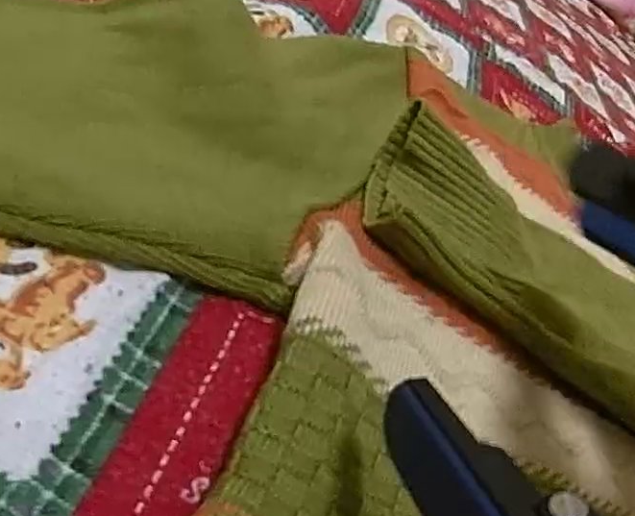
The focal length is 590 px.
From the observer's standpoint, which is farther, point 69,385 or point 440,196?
point 440,196

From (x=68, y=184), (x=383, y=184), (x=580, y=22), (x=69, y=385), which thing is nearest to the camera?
(x=69, y=385)

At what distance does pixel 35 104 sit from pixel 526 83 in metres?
0.37

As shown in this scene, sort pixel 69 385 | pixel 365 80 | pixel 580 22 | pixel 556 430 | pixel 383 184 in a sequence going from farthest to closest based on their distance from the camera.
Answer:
pixel 580 22 → pixel 365 80 → pixel 383 184 → pixel 556 430 → pixel 69 385

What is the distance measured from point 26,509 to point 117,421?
1.09 inches

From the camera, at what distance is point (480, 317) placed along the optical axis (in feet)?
0.62

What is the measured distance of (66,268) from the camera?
0.13 meters

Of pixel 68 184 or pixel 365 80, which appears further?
pixel 365 80

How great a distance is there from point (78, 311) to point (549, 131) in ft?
1.03

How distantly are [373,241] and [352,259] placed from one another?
19mm

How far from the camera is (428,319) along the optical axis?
172 mm

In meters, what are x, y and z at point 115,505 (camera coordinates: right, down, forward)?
(-0.036, 0.049, 0.103)

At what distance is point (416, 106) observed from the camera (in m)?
0.23

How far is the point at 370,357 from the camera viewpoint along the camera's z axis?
0.15 m

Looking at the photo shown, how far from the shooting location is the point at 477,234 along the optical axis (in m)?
0.21

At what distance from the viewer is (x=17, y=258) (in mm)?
127

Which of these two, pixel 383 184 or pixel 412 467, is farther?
pixel 383 184

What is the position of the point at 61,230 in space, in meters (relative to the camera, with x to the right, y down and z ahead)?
(-0.062, -0.007, 0.134)

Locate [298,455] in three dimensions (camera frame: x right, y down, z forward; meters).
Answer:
(-0.002, 0.041, 0.118)

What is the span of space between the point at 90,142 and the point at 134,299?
51mm

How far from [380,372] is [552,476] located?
0.07 metres

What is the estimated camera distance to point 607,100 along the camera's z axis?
1.824 ft

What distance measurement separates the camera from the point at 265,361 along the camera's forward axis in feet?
0.47
